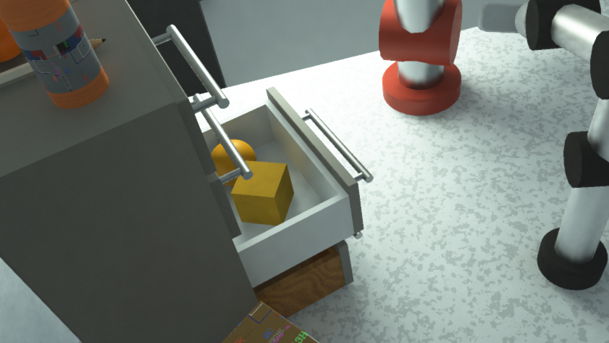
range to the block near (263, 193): 62.7 centimetres
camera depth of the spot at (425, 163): 83.1 centimetres
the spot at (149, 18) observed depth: 178.1 centimetres
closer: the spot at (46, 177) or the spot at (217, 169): the spot at (46, 177)
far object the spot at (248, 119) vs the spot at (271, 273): the spot at (248, 119)
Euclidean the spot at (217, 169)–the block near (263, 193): 8.9 centimetres
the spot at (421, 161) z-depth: 83.6 centimetres
